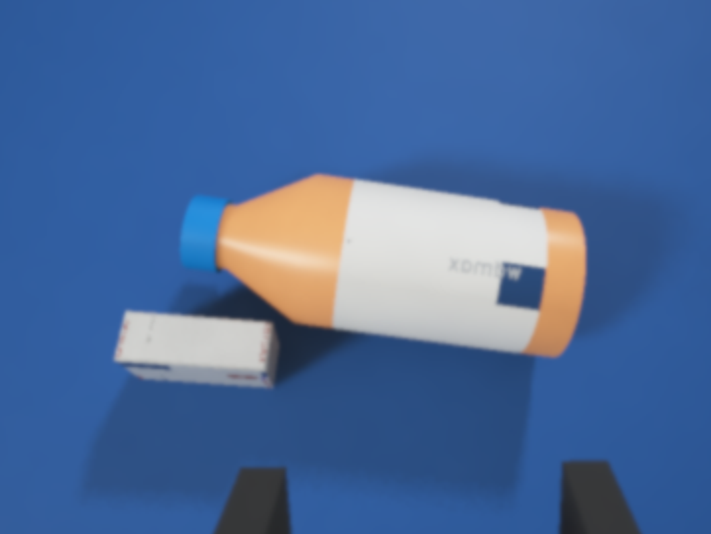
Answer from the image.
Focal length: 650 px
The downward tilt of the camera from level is 70°.
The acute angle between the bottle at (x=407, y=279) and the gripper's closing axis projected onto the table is 7°.
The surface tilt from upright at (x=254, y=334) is 89°.
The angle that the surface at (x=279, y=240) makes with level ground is 35°.
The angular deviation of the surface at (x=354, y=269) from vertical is 59°.
